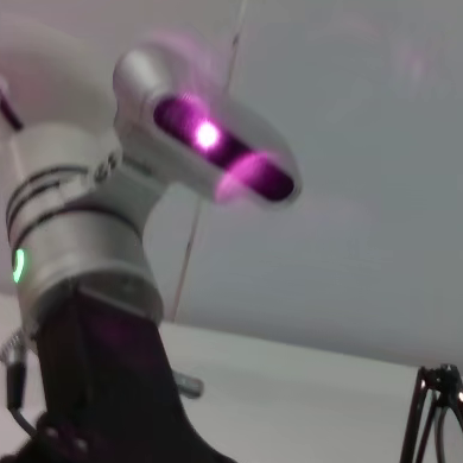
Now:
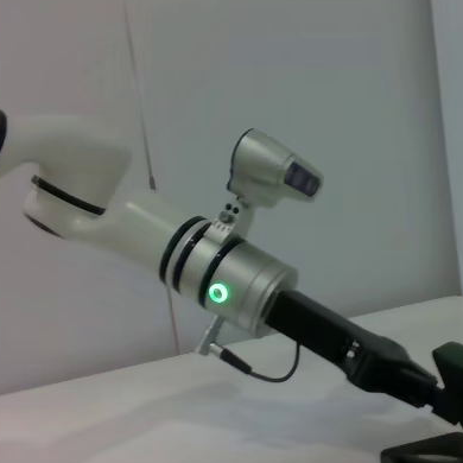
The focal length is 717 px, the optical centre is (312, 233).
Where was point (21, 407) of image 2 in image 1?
out of view
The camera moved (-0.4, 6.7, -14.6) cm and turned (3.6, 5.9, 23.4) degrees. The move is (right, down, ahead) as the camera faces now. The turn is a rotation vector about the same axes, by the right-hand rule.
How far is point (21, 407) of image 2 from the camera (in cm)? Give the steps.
Match in image 1: out of view, so can't triangulate
Estimated depth ≈ 72.7 cm
